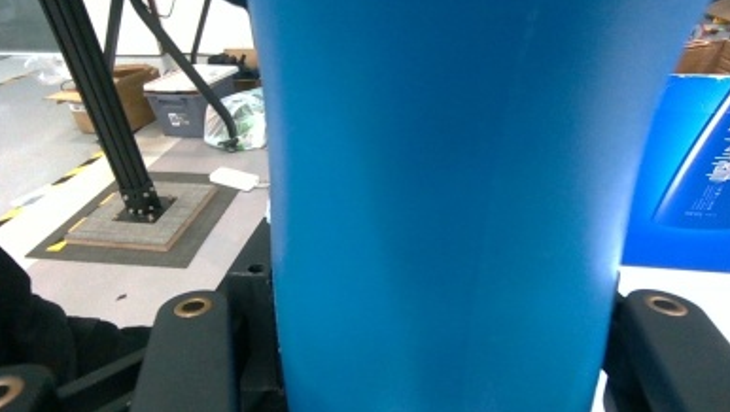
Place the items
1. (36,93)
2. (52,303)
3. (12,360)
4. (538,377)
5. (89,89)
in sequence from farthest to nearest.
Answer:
(36,93)
(89,89)
(52,303)
(12,360)
(538,377)

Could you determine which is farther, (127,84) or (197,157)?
(127,84)

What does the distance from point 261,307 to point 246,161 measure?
2.023m

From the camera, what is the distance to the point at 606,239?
0.057 m

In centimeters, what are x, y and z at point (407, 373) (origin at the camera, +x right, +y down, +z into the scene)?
(0.6, 2.5, 6.0)

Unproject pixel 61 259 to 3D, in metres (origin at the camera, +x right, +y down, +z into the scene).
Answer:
(-1.074, 0.191, 1.447)

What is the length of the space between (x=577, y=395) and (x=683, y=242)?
13.69 inches

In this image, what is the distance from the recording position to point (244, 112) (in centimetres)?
210.7

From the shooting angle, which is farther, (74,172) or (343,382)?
(74,172)

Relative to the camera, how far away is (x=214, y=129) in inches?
84.08

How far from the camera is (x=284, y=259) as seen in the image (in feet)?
0.212

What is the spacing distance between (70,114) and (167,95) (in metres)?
1.133

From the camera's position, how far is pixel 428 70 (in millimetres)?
44

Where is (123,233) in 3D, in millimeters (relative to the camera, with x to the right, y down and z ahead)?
(-901, 103, 1533)

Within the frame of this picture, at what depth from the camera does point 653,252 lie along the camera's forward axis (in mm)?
343

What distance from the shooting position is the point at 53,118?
8.893 ft

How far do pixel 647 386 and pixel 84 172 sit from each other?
2409mm

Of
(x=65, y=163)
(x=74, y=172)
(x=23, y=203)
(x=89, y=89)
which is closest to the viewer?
(x=89, y=89)

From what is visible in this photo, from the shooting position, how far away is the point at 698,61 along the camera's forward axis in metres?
0.342

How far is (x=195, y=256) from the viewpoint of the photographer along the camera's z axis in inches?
56.68

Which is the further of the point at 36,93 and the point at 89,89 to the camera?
the point at 36,93

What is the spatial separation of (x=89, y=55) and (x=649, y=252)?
152.9cm

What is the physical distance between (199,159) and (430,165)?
216.5cm
